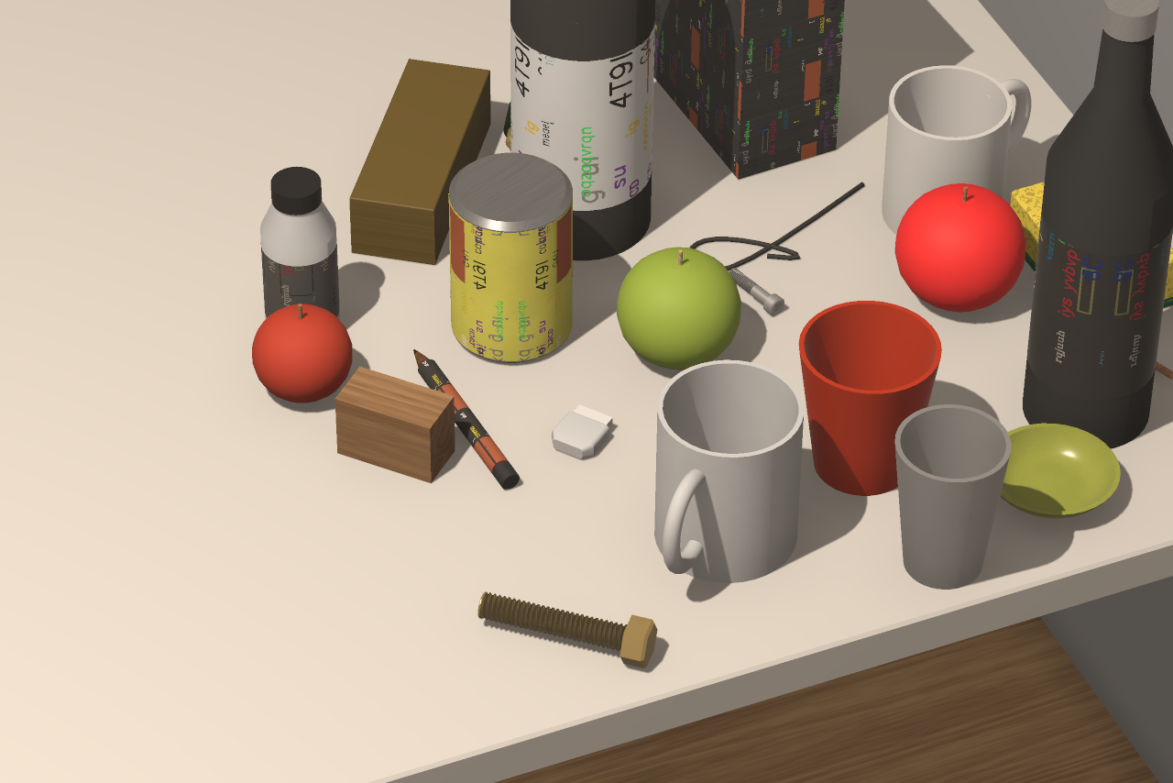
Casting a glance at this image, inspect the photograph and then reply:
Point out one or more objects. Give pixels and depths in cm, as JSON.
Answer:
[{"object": "mug", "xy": [728, 471], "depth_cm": 236.3}]

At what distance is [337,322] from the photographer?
2517mm

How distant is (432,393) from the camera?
97.45 inches

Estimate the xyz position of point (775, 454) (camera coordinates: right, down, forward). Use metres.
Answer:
(0.106, 0.035, 2.365)

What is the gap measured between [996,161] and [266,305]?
1.509 ft

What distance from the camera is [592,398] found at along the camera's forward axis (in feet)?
8.33

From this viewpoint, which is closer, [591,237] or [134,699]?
[134,699]

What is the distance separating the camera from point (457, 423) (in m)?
2.51

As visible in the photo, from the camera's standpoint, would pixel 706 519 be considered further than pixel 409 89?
No

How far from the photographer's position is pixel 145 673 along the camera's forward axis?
7.750 ft

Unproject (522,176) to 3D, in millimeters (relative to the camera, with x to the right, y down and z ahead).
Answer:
(-38, -128, 2522)

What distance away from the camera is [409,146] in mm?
2648

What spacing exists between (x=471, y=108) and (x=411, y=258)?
0.11m

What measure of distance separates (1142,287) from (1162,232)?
0.120ft

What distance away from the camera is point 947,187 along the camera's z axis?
8.467ft

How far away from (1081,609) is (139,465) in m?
1.20

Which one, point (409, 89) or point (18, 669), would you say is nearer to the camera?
point (18, 669)

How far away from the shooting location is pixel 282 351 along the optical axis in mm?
2497
